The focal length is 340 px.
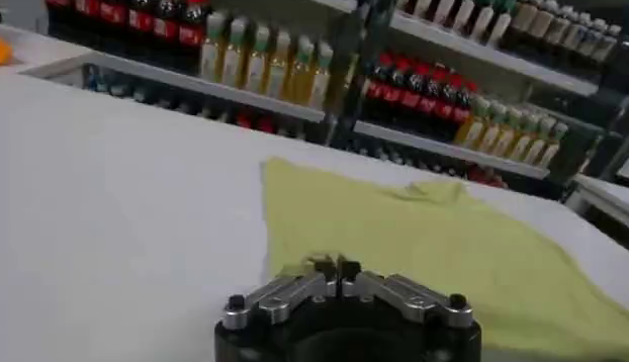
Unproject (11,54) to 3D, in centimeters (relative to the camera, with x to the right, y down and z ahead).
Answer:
(-52.8, -22.1, 58.5)

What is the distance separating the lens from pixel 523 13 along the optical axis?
1126 millimetres

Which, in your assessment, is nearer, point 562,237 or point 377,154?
point 562,237

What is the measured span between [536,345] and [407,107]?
96.8 cm

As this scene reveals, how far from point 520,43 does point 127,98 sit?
1362 mm

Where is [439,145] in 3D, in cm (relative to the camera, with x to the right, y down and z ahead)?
(46.6, -13.4, 124.4)

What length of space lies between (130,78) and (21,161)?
1.02 metres

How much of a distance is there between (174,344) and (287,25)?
1.27 m

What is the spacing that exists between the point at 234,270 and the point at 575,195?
1.39 metres

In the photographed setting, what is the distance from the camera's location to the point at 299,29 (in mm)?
1300

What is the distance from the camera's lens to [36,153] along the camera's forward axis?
38.1 cm

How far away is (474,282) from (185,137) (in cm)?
46.5

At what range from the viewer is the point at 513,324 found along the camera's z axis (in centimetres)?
36.2

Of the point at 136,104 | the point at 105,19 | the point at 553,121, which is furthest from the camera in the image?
the point at 553,121

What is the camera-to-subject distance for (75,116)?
47.8 cm

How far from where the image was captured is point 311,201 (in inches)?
18.69

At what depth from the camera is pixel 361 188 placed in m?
0.55

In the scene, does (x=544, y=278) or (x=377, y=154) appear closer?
(x=544, y=278)

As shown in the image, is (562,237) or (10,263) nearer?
(10,263)

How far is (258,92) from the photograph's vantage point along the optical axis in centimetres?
110.8

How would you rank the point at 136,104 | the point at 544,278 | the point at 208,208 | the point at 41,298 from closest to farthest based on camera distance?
1. the point at 41,298
2. the point at 208,208
3. the point at 544,278
4. the point at 136,104

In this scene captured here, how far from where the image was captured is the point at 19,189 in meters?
0.32

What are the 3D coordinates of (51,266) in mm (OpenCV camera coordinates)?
(-207, 67, 260)
